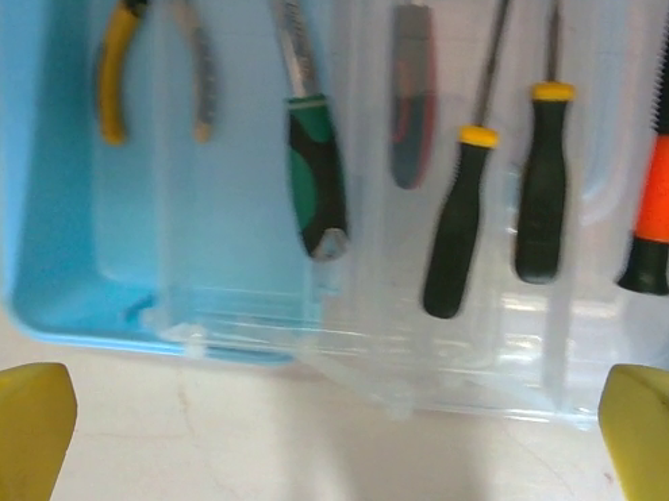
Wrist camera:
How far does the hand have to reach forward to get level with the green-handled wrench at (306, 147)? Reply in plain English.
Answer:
4.7 inches along the approach axis.
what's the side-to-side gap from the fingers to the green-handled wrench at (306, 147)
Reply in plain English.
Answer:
My estimate is 0.5 inches left.
